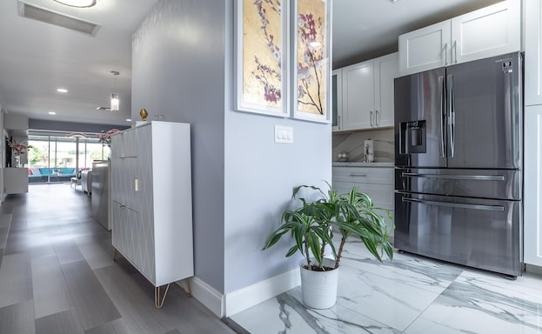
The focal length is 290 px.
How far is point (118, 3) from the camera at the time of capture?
8.35 feet

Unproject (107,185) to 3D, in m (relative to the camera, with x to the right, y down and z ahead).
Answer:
(-2.17, 0.25, 3.80)

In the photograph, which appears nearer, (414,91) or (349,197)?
(349,197)

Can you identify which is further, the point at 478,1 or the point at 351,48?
the point at 351,48

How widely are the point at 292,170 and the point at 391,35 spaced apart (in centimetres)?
225

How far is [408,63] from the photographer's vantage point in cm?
292

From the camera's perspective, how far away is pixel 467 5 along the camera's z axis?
2.61 m

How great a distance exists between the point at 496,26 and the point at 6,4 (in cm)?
428

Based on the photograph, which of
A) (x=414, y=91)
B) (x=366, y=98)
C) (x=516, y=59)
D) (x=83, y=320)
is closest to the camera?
(x=83, y=320)

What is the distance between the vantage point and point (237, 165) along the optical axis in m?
1.77

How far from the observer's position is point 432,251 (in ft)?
8.65

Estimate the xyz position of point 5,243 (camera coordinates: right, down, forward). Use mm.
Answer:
(-2956, 857, 3208)

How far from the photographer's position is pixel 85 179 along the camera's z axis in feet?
24.8

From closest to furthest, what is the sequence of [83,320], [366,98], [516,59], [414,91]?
[83,320] < [516,59] < [414,91] < [366,98]

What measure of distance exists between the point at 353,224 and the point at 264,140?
2.57ft

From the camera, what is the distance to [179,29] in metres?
2.20

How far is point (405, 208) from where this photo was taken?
2.82 m

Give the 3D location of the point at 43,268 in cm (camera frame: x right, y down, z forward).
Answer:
(-197, 88, 249)

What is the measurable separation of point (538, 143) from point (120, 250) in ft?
11.4

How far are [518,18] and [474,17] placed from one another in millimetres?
312

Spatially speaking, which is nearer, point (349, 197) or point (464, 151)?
point (349, 197)

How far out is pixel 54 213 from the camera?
5075mm

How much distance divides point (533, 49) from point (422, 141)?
103 cm
